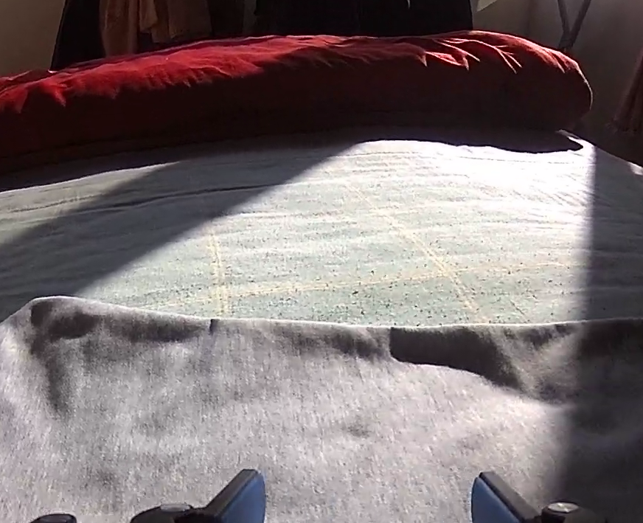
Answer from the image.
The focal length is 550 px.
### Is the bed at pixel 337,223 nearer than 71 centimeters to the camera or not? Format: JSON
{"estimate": true}

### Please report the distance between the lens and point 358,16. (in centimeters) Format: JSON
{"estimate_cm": 154.0}

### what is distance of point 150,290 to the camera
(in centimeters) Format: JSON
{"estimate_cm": 36.9}

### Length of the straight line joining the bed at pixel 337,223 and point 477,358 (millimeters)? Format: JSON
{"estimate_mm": 232}

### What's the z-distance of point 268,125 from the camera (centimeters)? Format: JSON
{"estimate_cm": 83.4}

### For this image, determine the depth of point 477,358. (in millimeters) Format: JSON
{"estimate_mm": 289}

